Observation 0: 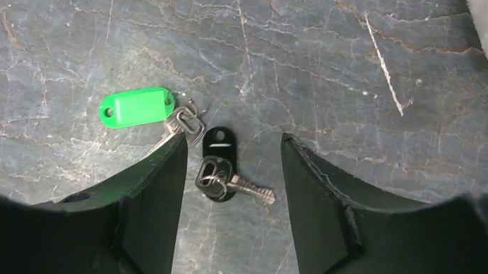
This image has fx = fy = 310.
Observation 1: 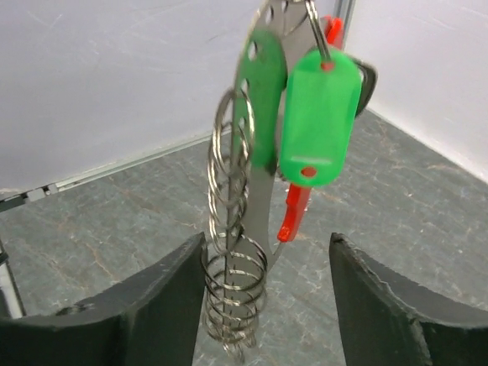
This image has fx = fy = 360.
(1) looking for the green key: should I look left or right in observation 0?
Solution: left
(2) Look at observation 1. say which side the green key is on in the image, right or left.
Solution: right
